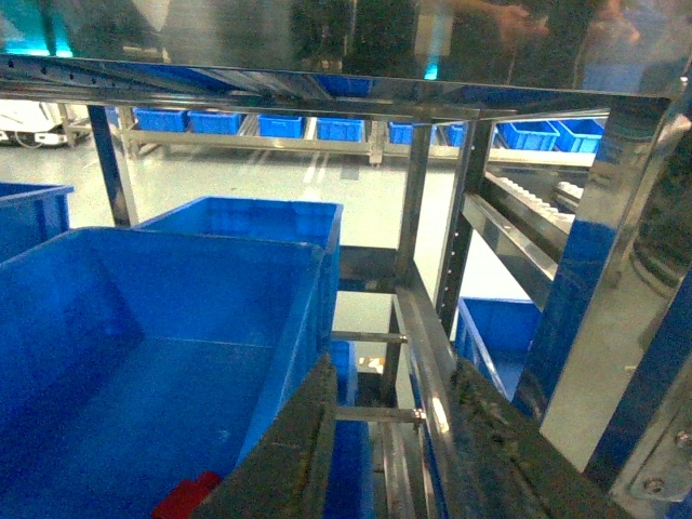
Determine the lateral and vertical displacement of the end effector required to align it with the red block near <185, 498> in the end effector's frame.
Move the gripper 151 millimeters left and 277 millimeters down.

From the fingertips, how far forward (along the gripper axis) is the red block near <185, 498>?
Something like 139 millimeters.

